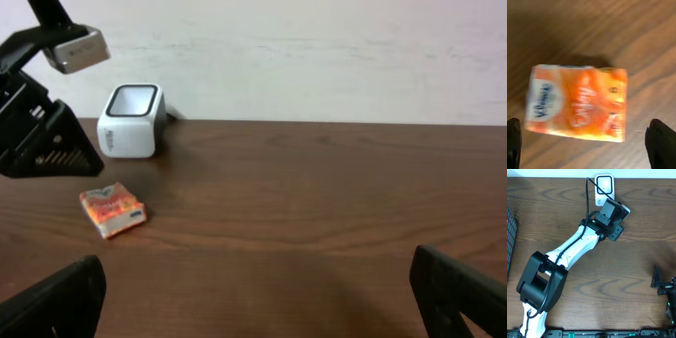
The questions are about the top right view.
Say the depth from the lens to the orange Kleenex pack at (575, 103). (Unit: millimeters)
152 mm
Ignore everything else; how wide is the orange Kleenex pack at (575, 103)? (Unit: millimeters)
51 mm
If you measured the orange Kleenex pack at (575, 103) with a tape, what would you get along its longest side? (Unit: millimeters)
73 mm
